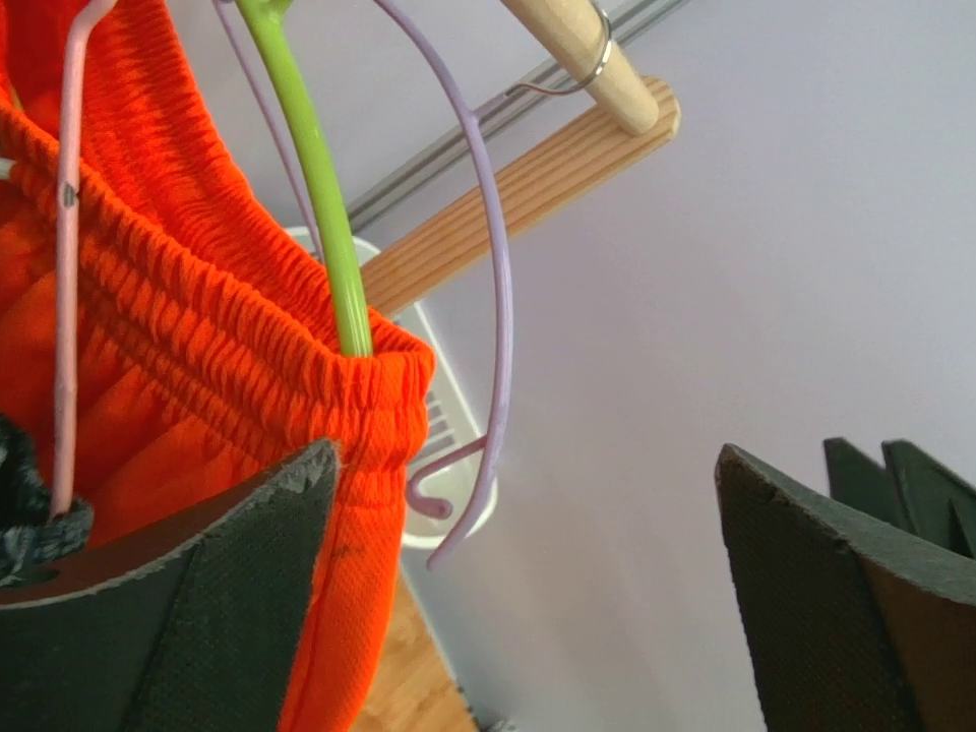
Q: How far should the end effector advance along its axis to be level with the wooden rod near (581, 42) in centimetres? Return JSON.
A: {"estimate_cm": 22.9}
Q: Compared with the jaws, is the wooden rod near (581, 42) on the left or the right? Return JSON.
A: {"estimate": "right"}
